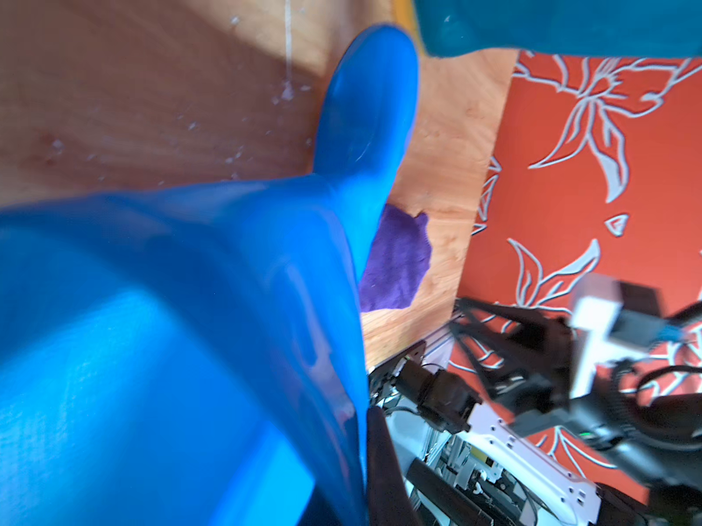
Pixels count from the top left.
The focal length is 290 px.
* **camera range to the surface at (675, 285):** 52cm.
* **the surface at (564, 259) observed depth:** 60cm.
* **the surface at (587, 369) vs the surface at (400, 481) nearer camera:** The surface at (400, 481).
